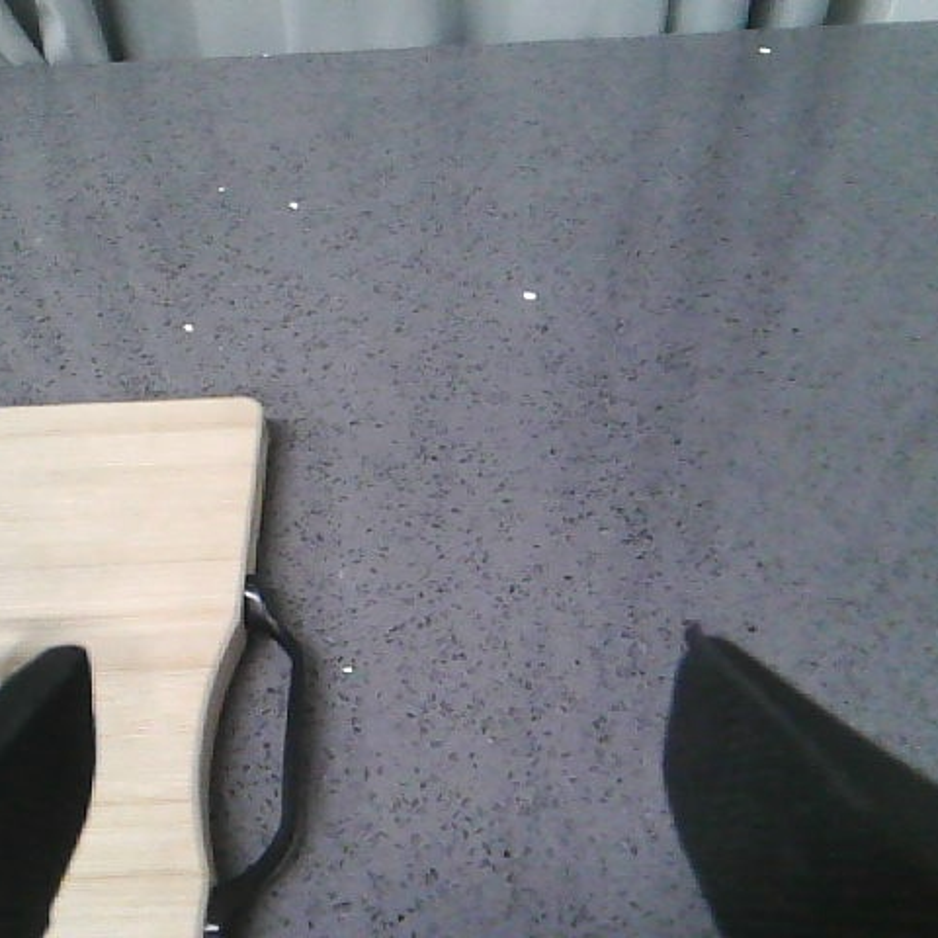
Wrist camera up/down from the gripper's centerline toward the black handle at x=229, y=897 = down
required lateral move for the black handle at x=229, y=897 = left
